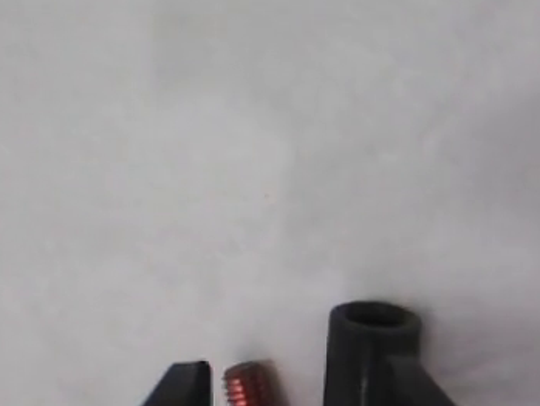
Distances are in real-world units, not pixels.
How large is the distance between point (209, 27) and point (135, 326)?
0.07 metres

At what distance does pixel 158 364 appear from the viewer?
0.567 feet

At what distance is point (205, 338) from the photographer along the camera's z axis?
0.17m

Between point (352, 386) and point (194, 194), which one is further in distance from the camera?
point (194, 194)

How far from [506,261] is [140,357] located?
0.08 metres

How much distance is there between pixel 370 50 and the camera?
14.9 cm

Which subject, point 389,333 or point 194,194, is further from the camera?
point 194,194

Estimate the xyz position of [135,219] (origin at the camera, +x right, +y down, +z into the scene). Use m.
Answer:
(-0.030, 0.004, 0.170)

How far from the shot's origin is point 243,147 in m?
0.16

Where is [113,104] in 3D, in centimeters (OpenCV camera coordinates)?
(-3.4, -2.2, 16.8)

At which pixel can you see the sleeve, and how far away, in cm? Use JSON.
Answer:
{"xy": [361, 405], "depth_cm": 14.3}

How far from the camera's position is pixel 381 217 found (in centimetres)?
15.3

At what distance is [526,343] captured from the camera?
14.7 cm

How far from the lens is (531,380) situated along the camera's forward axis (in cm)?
14.8

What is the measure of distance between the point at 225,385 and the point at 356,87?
6.8 centimetres

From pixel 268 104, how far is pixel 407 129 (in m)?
0.03

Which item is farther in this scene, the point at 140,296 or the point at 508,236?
the point at 140,296

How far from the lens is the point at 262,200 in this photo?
16.0 centimetres
